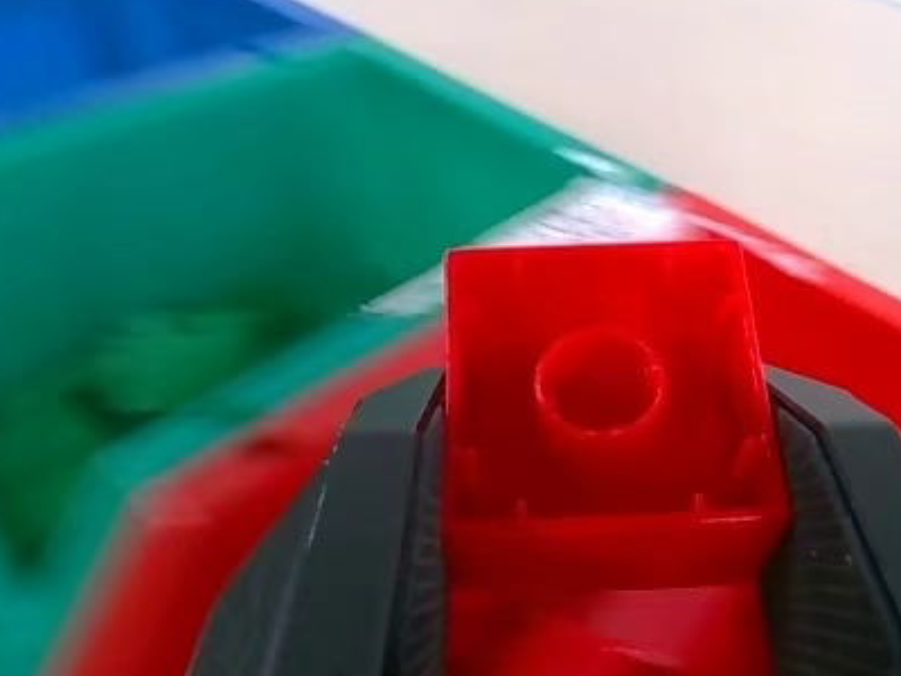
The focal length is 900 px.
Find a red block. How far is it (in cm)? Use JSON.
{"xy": [611, 422], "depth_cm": 8.6}
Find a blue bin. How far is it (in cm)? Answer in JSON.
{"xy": [125, 16], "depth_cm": 33.3}
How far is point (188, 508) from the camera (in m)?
0.128
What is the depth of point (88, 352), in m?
0.237
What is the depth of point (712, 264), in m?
0.091
